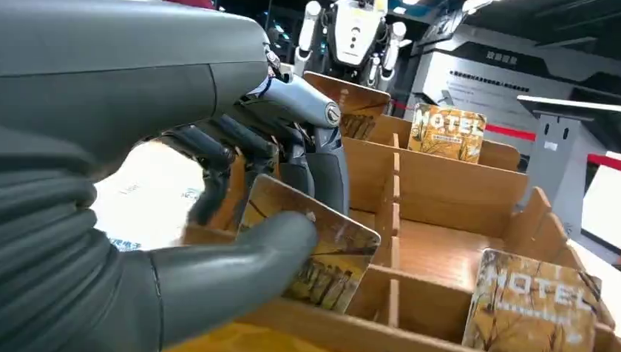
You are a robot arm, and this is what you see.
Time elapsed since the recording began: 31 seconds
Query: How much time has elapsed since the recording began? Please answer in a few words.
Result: 31 seconds
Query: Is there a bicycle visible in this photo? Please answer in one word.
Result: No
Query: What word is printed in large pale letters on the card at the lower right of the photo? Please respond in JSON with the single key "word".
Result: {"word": "HOTEL"}
Query: Compute the norm of the vector from the box at (x=455, y=183) to the spot at (x=325, y=18).
Result: 229.3 cm
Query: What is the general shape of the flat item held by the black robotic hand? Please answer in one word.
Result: Square
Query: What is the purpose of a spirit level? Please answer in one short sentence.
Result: A spirit level shows whether a surface is horizontal or vertical.
